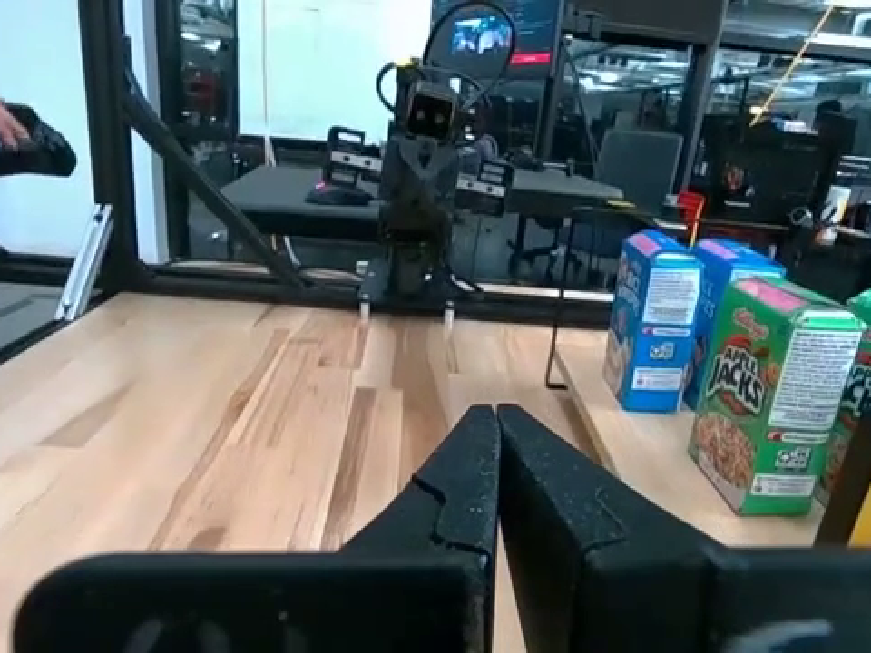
Facing the same way as the lens, would the green cereal box seen at <786, 334> be off to your left or right?
Right.
Of the two upright gridlines in a rule-of-thirds overlay, which one, left or right, is more distant from the blue cereal box seen at <657, 282>?
Left.
